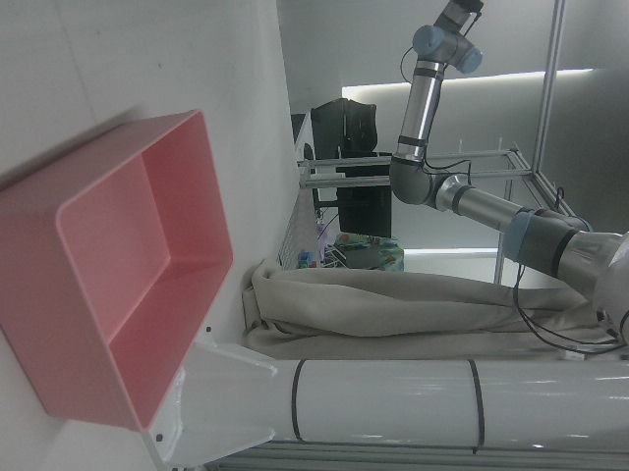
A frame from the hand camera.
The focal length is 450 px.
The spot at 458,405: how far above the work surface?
Its height is 42.5 cm.
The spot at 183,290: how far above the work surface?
Its height is 5.1 cm.
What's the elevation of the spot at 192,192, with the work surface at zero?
Its height is 6.2 cm.
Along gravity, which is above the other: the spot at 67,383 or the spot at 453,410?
It's the spot at 453,410.
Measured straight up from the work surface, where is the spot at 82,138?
It's 0.0 cm up.
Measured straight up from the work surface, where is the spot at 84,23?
It's 0.0 cm up.
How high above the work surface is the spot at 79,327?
It's 8.3 cm up.
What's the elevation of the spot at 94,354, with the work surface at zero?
It's 8.6 cm up.
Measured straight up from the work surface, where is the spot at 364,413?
Its height is 29.6 cm.
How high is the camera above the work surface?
The camera is at 32.9 cm.
